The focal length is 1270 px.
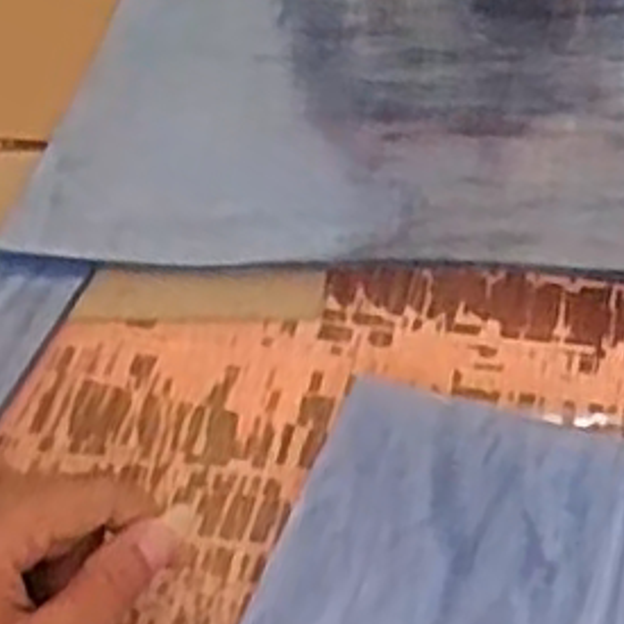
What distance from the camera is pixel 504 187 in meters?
0.62

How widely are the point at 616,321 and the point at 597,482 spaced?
104 mm

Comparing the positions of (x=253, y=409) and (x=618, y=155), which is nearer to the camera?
(x=253, y=409)

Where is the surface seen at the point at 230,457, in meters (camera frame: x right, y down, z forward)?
(-0.034, 0.062, 0.539)

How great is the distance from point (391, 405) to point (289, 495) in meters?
0.06

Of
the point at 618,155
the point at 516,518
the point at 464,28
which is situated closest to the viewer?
the point at 516,518

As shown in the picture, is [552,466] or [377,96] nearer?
[552,466]

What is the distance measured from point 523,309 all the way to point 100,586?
0.785ft

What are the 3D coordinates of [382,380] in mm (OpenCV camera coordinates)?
(31, 30, 552)

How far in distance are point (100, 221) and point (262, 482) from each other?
0.17 m

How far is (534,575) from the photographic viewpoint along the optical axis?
0.47 m

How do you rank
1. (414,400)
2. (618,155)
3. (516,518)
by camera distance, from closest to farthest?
1. (516,518)
2. (414,400)
3. (618,155)

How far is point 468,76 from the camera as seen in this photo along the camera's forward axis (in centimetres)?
69.6

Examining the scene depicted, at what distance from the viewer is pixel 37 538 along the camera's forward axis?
432mm

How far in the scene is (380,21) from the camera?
2.498 ft

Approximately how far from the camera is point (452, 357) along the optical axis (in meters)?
0.57

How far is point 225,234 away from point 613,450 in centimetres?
22.1

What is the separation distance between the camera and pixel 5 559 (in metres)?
0.42

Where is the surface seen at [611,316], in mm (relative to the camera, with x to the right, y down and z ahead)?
(137, 2, 572)

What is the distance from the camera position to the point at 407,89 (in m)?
0.68

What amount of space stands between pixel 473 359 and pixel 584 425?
0.06 m

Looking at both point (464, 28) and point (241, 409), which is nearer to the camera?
point (241, 409)

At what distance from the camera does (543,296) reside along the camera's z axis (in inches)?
23.01
